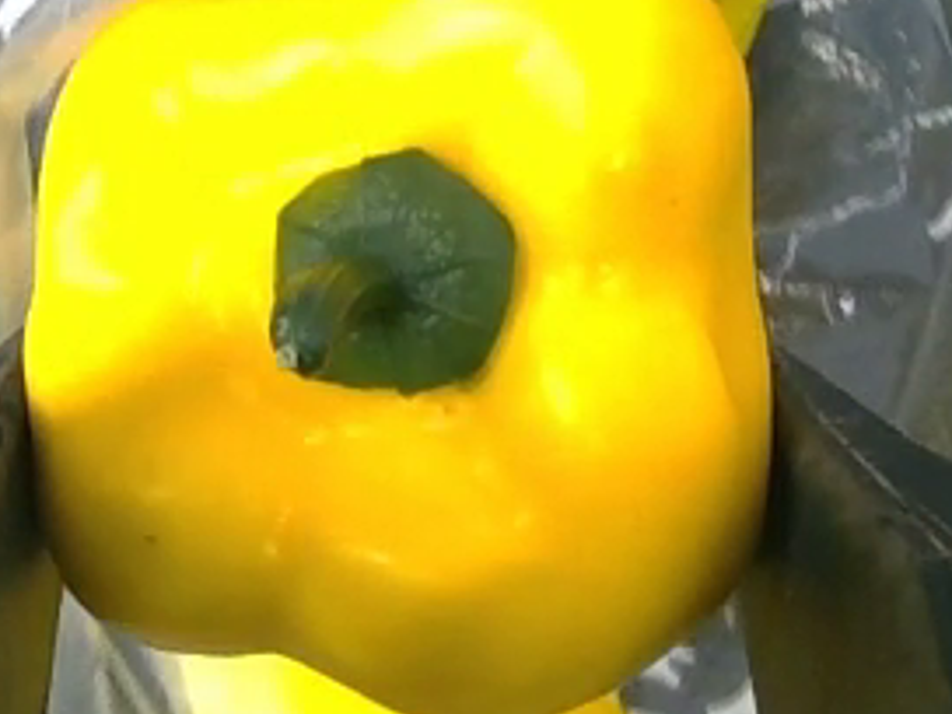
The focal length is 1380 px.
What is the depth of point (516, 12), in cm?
10.8
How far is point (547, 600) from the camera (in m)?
0.10
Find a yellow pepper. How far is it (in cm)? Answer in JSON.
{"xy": [397, 344], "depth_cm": 10.6}
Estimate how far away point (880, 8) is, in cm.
28.9
